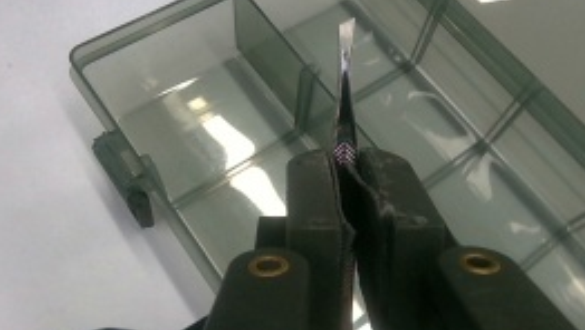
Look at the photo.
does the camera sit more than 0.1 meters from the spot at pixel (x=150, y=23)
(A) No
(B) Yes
(B) Yes
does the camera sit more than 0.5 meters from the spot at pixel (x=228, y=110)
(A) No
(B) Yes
(A) No
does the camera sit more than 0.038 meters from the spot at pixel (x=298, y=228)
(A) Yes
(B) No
(A) Yes
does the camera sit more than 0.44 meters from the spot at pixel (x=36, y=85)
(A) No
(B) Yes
(A) No
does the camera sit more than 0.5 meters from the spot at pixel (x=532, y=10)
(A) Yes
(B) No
(B) No
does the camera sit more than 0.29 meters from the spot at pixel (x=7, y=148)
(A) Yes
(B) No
(B) No
